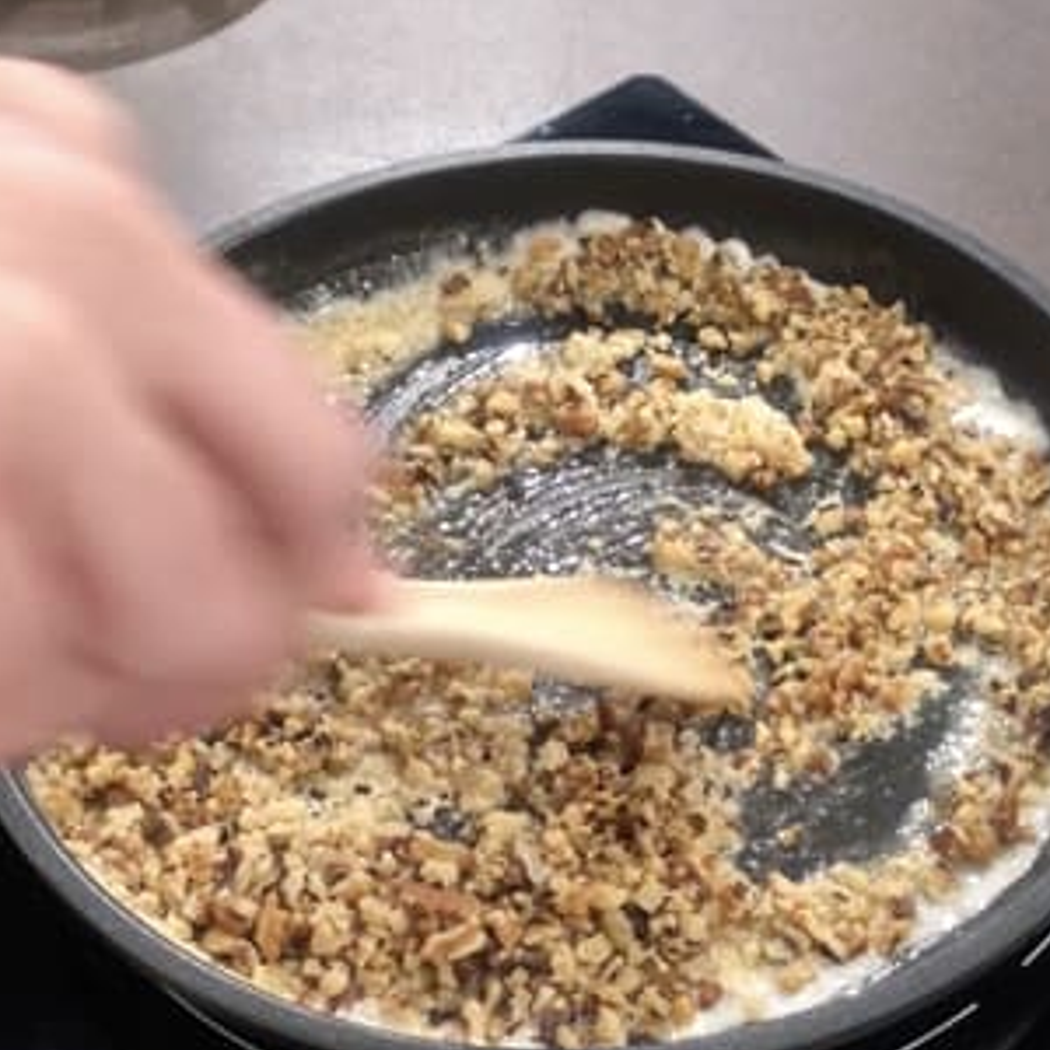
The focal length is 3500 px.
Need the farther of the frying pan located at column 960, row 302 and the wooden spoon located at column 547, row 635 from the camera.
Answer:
That's the frying pan.
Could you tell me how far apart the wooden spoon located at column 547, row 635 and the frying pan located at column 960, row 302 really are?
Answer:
Looks like 19.7 cm.
